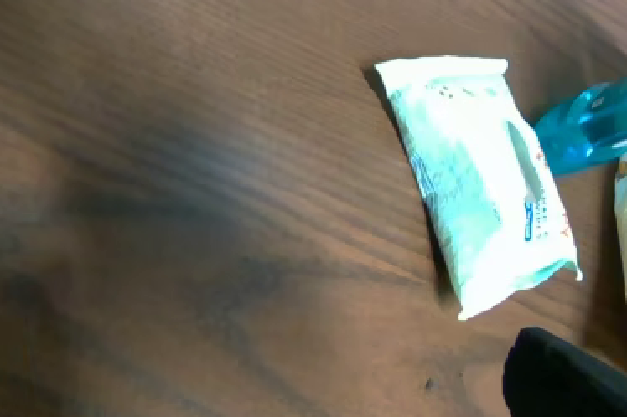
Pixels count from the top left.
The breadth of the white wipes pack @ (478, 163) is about 56 millimetres.
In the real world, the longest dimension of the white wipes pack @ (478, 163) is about 113 millimetres.
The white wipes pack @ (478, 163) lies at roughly 238 millimetres from the camera.
